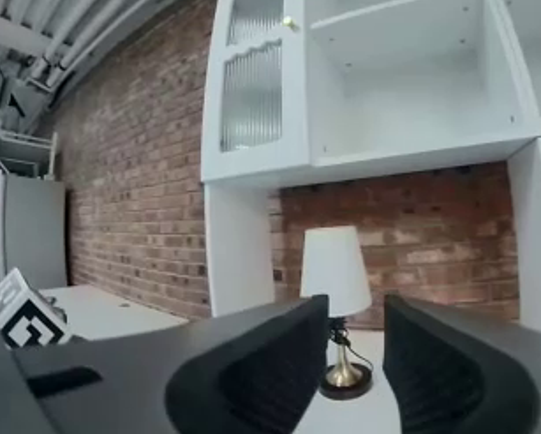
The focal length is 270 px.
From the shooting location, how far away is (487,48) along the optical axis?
370 millimetres

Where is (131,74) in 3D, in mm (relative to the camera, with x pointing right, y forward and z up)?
(-1004, 1669, 902)

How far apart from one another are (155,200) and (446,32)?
1416 millimetres

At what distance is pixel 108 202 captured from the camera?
5.728 ft

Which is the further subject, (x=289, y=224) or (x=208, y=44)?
(x=208, y=44)

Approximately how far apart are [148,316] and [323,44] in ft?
4.479

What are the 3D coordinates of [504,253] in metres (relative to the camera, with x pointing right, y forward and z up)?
(0.598, 0.536, -0.128)

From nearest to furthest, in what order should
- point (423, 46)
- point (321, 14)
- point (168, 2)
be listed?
1. point (423, 46)
2. point (321, 14)
3. point (168, 2)

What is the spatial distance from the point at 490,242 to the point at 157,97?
65.78 inches

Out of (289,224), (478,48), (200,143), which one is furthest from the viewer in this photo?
(200,143)

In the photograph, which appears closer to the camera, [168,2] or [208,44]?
[208,44]

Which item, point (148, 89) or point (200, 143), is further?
point (148, 89)

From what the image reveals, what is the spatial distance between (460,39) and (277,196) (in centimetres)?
75.2

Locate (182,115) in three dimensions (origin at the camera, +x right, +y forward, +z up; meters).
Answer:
(-0.448, 1.275, 0.473)

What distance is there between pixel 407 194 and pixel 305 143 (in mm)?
379

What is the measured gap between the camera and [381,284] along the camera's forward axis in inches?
29.30

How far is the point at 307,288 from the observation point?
576mm

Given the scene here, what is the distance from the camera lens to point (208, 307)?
3.862 feet

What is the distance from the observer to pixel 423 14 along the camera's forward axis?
404 millimetres

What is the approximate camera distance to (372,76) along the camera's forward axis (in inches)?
25.95

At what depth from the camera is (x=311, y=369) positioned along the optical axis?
0.111 meters

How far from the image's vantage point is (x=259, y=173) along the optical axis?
59.2cm

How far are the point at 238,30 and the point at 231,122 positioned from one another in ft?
0.865
